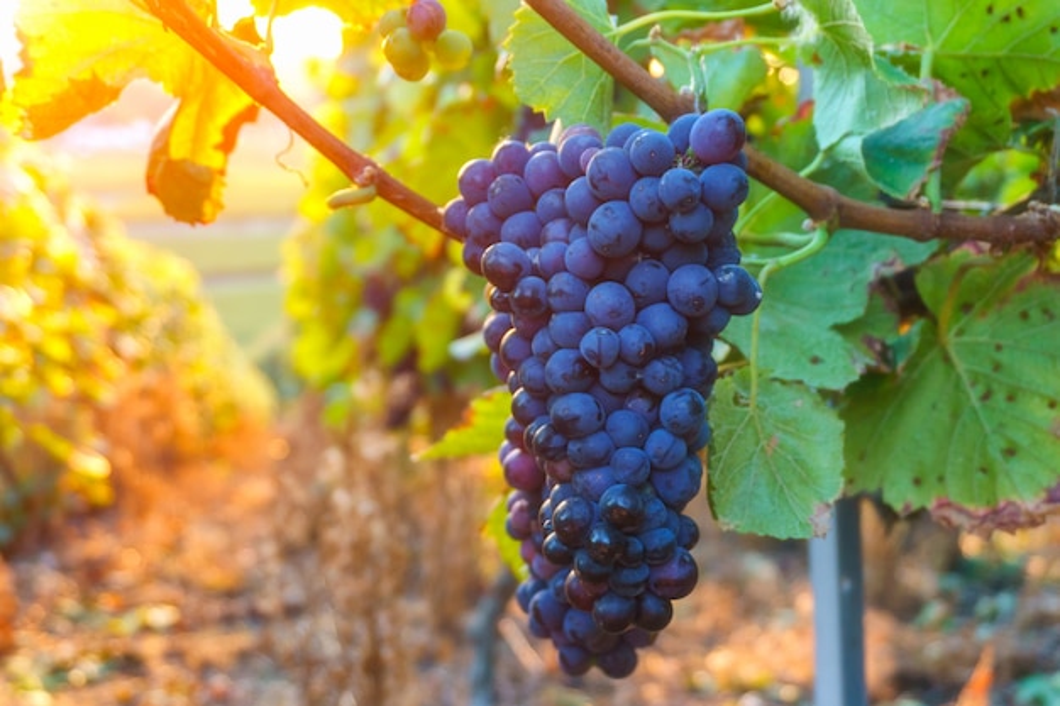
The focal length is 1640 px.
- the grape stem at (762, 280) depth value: 54cm.
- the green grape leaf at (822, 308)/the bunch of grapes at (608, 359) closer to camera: The bunch of grapes.
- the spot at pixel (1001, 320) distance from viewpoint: 61cm.
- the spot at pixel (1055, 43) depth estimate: 58cm.
